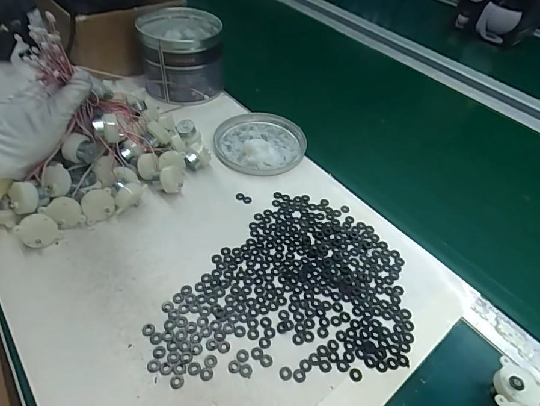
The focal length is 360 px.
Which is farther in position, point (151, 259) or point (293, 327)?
point (151, 259)

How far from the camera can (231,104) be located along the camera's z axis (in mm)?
577

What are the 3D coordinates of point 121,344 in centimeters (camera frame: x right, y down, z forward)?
(-12.7, 12.1, 30.3)

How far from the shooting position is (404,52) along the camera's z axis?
2.604ft

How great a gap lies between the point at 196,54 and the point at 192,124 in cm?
11.2

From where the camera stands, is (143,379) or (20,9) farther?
(20,9)

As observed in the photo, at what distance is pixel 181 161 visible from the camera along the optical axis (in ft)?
1.45

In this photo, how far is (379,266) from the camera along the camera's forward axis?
385mm

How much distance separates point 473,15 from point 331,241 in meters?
0.84

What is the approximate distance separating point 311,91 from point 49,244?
1157mm

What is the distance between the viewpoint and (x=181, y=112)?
0.55 m

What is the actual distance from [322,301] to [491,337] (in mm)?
164

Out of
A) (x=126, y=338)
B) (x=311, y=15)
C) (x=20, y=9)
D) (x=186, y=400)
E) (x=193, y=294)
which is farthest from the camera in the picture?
(x=311, y=15)

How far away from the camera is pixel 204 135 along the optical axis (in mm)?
503

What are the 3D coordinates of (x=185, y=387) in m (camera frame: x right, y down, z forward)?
(-0.068, 0.149, 0.287)

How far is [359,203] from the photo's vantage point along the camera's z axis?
45.2 cm

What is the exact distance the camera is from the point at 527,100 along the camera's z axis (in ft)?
2.17

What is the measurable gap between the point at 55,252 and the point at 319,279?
0.27 m

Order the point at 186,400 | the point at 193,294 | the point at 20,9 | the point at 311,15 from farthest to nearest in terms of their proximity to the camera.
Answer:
the point at 311,15 > the point at 20,9 > the point at 193,294 > the point at 186,400

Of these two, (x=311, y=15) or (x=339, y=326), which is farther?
(x=311, y=15)

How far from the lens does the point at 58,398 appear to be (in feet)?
0.87

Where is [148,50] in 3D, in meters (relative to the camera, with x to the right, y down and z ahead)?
(-0.172, -0.215, 0.503)

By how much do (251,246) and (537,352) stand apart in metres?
0.29
